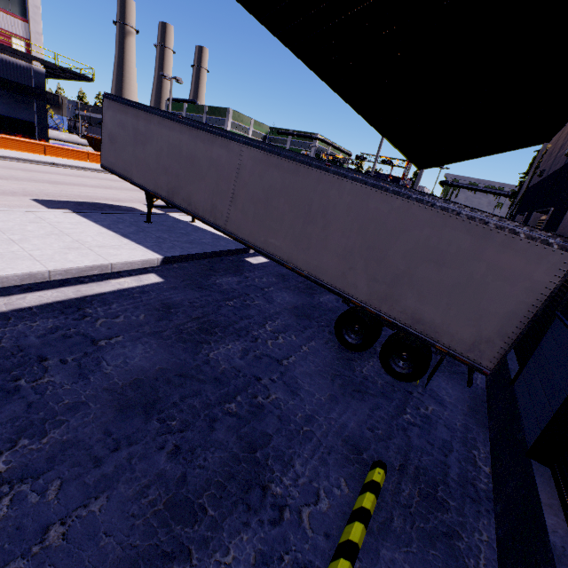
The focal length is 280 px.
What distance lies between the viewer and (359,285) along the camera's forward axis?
267 inches

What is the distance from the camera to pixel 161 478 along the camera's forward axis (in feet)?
11.4

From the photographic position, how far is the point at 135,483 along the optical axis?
335cm

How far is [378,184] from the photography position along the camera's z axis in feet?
20.1

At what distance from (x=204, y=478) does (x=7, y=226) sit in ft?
28.2

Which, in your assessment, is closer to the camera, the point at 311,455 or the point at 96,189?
the point at 311,455

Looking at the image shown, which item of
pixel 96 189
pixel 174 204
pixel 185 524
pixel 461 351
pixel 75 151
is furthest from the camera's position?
pixel 75 151

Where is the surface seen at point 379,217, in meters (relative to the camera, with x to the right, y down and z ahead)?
(2.10, -1.46, 6.26)

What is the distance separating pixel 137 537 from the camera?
2.92m

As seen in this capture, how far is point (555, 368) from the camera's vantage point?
406cm

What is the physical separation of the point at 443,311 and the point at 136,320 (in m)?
6.45

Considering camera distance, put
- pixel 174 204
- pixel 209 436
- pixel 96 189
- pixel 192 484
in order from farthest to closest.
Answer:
pixel 96 189 > pixel 174 204 > pixel 209 436 > pixel 192 484

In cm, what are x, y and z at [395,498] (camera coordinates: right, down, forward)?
(160, 307, 407)

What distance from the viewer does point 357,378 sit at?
20.9 ft

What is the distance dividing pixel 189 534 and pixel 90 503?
44.2 inches

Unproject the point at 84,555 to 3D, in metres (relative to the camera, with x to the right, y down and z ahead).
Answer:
(-1.90, 2.58, 2.70)

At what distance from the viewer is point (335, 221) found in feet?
22.4

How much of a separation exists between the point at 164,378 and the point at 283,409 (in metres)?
2.12

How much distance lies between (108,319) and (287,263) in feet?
14.4

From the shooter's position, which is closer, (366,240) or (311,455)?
(311,455)

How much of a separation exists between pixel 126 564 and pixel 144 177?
11.0 meters

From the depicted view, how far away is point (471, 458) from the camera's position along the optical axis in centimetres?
516

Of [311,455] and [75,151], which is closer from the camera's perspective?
[311,455]
